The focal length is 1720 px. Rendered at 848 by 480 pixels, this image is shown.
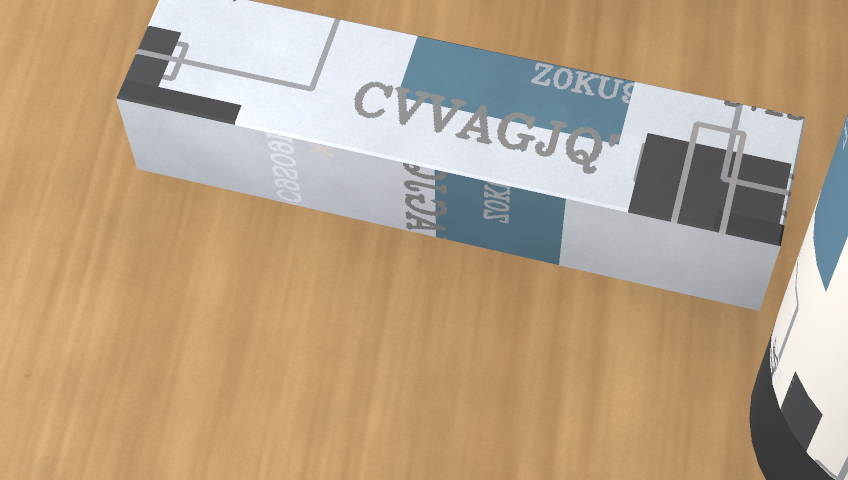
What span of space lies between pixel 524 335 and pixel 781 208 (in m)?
0.088

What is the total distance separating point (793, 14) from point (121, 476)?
0.275 m

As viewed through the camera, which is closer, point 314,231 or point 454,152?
point 454,152

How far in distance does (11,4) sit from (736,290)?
0.269m

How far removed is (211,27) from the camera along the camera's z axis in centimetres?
54.0

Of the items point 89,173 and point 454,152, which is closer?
point 454,152

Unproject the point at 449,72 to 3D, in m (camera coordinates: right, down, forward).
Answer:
(0.008, -0.052, 0.529)

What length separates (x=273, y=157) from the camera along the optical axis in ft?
1.747

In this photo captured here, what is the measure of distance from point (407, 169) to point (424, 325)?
0.051 metres

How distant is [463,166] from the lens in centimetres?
51.2

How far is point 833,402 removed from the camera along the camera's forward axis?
1.431 ft

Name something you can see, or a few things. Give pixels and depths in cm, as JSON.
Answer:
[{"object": "box", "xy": [465, 145], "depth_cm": 51.6}]

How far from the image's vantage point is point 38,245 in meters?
0.550

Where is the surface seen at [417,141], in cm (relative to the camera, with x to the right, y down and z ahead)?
(-0.2, -3.0, 51.7)

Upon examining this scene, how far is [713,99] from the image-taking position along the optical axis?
0.523 meters

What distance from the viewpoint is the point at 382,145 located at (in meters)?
0.516

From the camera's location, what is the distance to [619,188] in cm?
50.7
